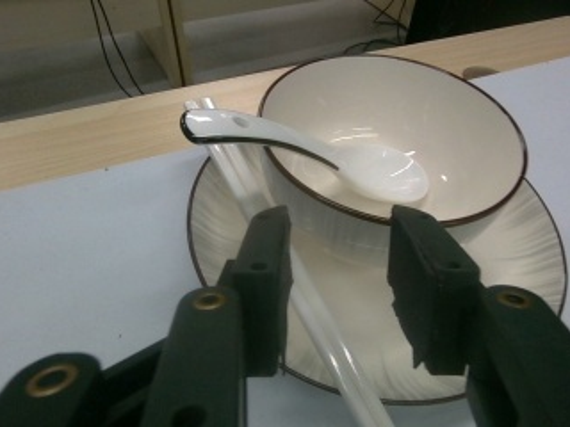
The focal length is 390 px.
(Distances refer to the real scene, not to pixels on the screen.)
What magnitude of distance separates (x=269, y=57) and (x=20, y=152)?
1.49 m

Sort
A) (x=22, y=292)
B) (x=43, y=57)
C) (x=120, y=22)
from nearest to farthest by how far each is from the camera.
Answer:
(x=22, y=292) → (x=120, y=22) → (x=43, y=57)

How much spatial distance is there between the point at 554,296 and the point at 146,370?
0.17m

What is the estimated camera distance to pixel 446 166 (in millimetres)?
199

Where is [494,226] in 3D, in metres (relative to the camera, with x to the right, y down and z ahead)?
(0.113, 0.007, 0.203)

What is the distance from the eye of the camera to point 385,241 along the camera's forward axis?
5.39 inches

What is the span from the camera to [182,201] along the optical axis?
0.740 ft

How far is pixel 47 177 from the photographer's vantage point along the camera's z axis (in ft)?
0.87

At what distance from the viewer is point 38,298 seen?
0.18 metres

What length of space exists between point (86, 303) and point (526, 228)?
219mm

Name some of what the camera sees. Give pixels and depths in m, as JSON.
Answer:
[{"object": "white spoon", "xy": [317, 150], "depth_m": 0.166}, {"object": "chopstick", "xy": [317, 321], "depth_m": 0.151}]

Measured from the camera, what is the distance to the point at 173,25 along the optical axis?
1236mm

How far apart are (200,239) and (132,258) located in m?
0.05

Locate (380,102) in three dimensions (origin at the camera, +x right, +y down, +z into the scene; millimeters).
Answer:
(52, -61, 207)

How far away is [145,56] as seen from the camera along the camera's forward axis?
1561 mm

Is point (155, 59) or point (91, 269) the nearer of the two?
point (91, 269)

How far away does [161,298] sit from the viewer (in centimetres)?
18.7

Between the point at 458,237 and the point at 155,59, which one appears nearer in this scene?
the point at 458,237
